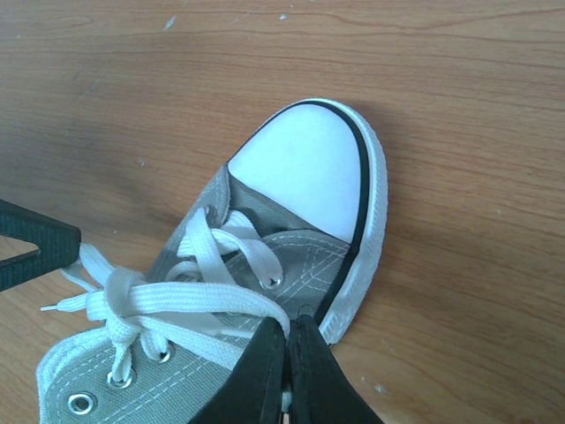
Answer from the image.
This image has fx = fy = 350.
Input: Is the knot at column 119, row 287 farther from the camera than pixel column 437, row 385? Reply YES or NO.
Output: NO
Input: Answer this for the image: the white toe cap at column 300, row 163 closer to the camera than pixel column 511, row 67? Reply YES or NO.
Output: YES
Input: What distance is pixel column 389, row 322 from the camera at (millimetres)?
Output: 152mm
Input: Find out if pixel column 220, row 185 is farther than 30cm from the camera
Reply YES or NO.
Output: NO
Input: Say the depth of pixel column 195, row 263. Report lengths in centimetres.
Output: 13.0cm
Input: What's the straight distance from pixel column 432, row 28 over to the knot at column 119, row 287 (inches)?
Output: 7.9in
